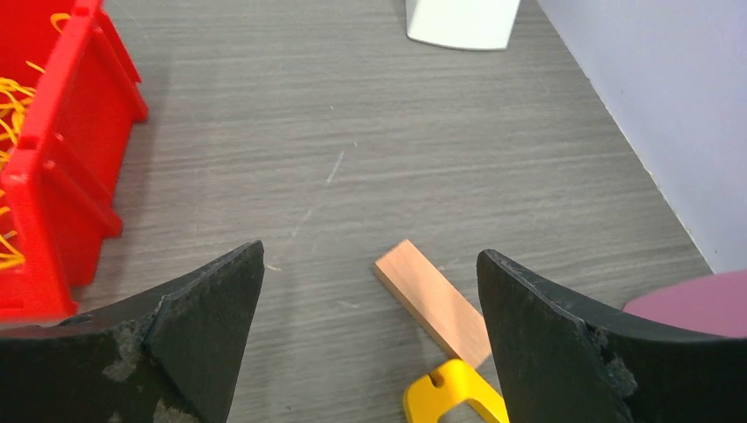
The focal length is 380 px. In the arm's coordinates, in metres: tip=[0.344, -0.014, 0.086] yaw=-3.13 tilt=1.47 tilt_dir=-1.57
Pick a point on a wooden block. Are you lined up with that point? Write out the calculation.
Wooden block: at (442, 310)
Going straight down, the gripper lands at: (358, 316)
Error right in the picture ~ 0.044 m
Error up in the picture ~ -0.001 m
Picture right, in the arm's axes = (cos(yaw), sin(yaw)) = (cos(-3.13), sin(-3.13)) = (-1.000, -0.012)
Picture up, in the arm's axes = (-sin(yaw), cos(yaw)) = (0.012, -1.000)
Move = error right * picture right + error up * picture up = 0.044 * (-1.000, -0.012) + (-0.001) * (0.012, -1.000) = (-0.044, 0.000) m
New position = tip + move = (0.344, -0.014) + (-0.044, 0.000) = (0.300, -0.014) m
Length of the move = sqrt((-0.044)**2 + 0.000**2) = 0.044 m
Lined up (within 0.02 m)? 0.044 >= 0.02, so no
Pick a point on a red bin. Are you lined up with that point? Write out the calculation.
Red bin: at (61, 171)
Going straight down, the gripper lands at: (358, 316)
Error right in the picture ~ -0.131 m
Error up in the picture ~ 0.035 m
Picture right, in the arm's axes = (cos(yaw), sin(yaw)) = (cos(-3.13), sin(-3.13)) = (-1.000, -0.012)
Picture up, in the arm's axes = (-sin(yaw), cos(yaw)) = (0.012, -1.000)
Move = error right * picture right + error up * picture up = -0.131 * (-1.000, -0.012) + 0.035 * (0.012, -1.000) = (0.131, -0.033) m
New position = tip + move = (0.344, -0.014) + (0.131, -0.033) = (0.475, -0.047) m
Length of the move = sqrt(0.131**2 + (-0.033)**2) = 0.135 m
Lined up (within 0.02 m)? 0.135 >= 0.02, so no
